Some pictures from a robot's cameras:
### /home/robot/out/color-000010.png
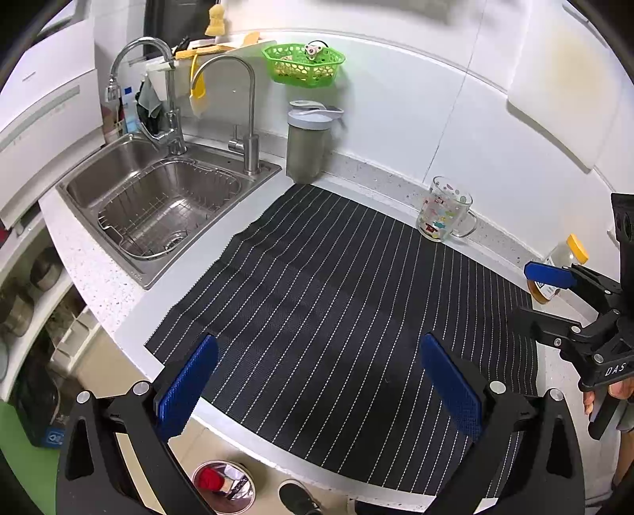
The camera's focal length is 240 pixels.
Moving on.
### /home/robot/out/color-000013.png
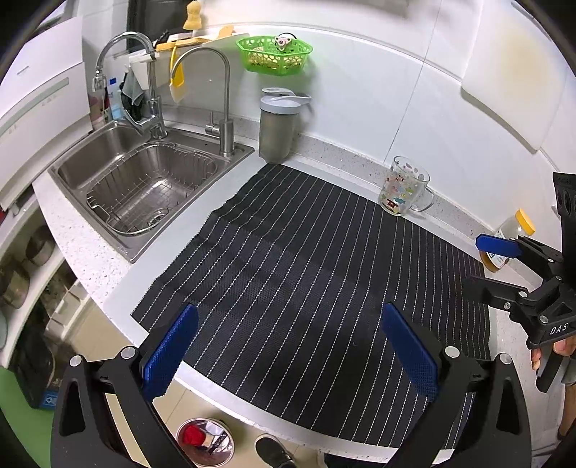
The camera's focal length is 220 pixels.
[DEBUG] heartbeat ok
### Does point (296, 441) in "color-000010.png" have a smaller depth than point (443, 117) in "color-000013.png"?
yes

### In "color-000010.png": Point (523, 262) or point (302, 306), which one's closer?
point (302, 306)

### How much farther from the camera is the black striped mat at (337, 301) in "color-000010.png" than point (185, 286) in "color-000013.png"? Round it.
5 centimetres

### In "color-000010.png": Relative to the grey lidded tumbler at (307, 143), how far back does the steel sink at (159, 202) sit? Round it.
13 centimetres

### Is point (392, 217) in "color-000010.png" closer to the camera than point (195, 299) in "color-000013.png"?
no

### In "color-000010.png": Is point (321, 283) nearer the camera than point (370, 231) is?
yes

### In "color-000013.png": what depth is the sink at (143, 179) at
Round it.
55 centimetres

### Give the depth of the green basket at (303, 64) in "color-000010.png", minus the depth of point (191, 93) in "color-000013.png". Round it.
-22 centimetres

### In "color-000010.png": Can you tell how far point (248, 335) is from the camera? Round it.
29 centimetres

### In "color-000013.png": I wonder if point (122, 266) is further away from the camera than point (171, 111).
no

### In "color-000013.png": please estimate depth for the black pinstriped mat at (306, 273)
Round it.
33 centimetres

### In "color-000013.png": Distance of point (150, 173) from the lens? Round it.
56 centimetres

